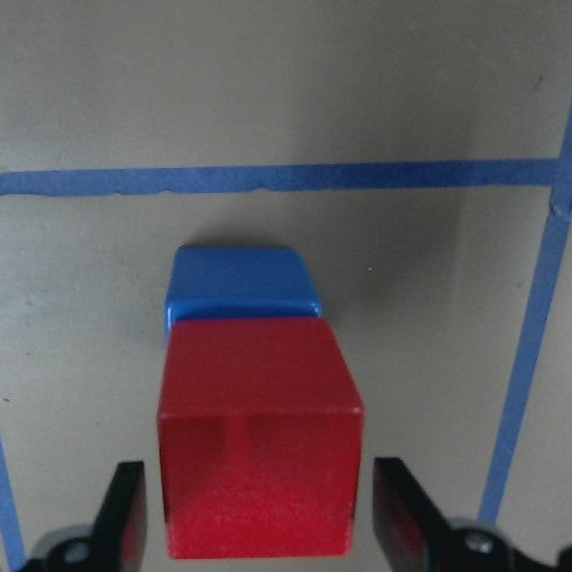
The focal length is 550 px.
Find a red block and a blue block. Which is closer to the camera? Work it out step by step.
Red block: pixel (260, 405), depth ≈ 13.2 cm
Blue block: pixel (216, 283), depth ≈ 18.5 cm
Comparison: 13.2 < 18.5
Answer: red block
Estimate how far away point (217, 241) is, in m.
0.215
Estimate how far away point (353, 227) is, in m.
0.213
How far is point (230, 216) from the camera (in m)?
0.211
